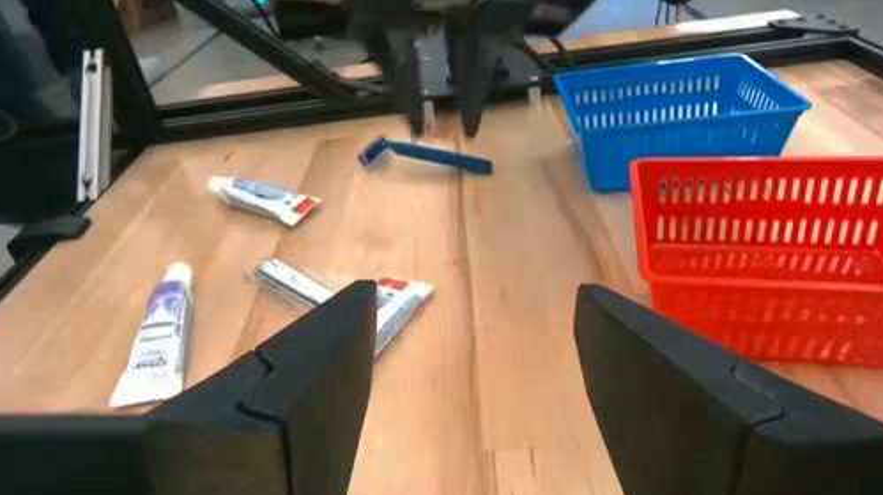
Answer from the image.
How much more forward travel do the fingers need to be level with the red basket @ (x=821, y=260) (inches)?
7.7
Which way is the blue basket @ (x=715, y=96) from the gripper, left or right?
right
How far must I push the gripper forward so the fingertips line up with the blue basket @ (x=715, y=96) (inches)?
14.3
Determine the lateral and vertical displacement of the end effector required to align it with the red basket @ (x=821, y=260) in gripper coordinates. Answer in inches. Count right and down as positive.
[8.2, 3.5]
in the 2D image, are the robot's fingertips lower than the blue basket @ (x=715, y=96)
yes
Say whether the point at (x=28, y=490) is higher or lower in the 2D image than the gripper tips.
lower
